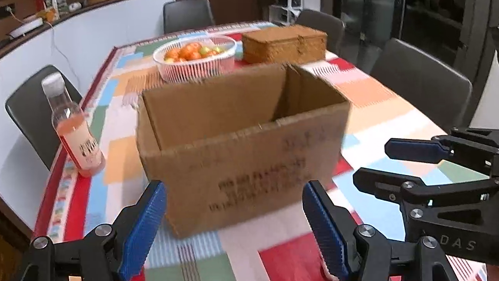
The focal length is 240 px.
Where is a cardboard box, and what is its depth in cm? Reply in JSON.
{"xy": [234, 146], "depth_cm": 21.4}
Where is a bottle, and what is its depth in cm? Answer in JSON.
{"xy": [69, 122], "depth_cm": 32.3}
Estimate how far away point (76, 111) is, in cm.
33.7
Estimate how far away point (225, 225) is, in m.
0.29
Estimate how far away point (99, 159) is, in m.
0.39
